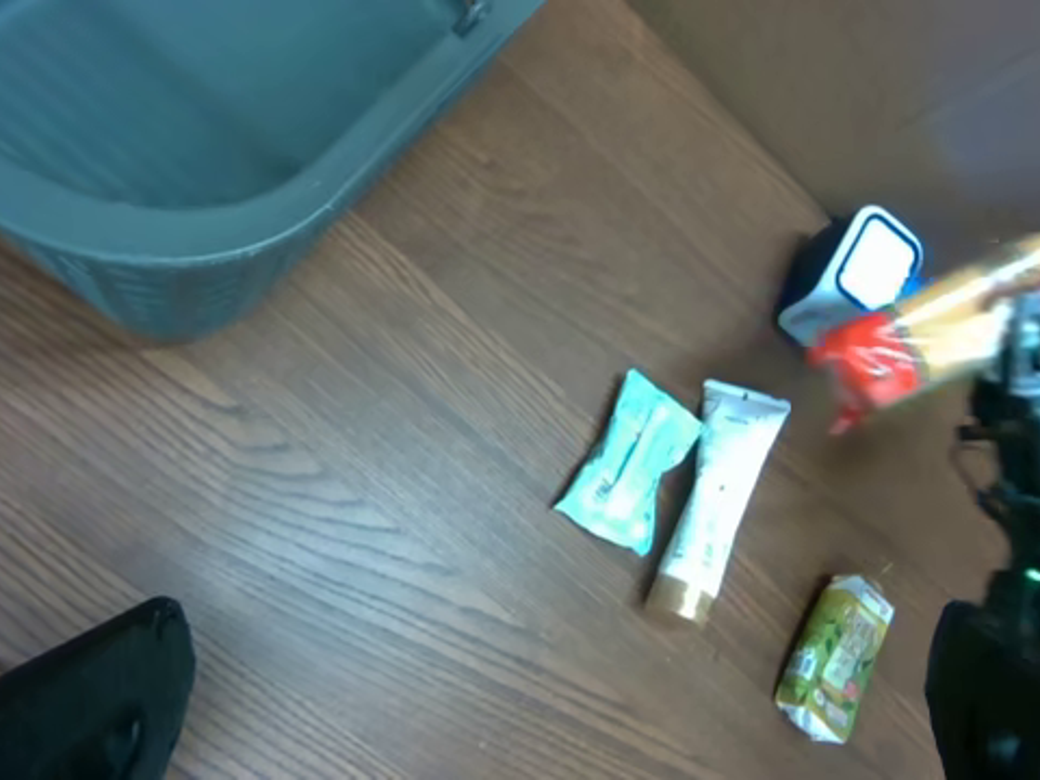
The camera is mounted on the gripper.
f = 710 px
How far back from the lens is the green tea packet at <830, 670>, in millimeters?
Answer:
579
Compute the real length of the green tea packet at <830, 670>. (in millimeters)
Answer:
135
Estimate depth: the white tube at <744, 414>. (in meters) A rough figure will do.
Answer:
0.59
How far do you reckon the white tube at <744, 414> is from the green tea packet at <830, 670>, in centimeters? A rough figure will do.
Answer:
22
